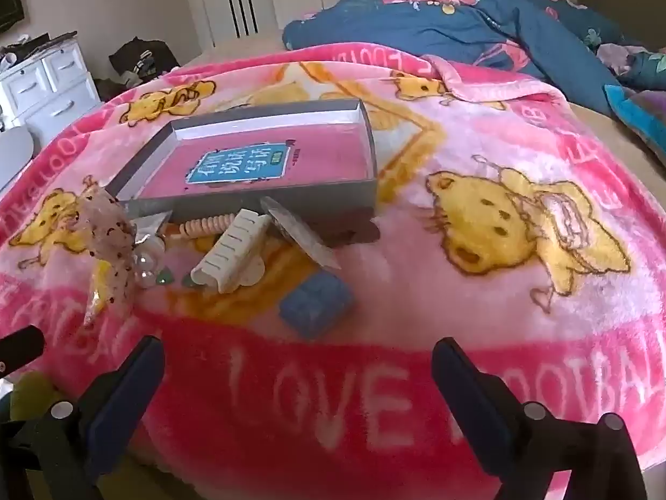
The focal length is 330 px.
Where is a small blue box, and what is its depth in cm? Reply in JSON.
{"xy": [314, 307], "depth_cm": 20.8}
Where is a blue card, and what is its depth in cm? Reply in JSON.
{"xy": [263, 161], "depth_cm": 39.6}
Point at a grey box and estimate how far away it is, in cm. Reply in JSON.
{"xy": [326, 199], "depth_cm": 29.0}
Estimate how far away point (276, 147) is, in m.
0.419
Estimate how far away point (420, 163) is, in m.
0.359
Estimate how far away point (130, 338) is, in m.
0.223
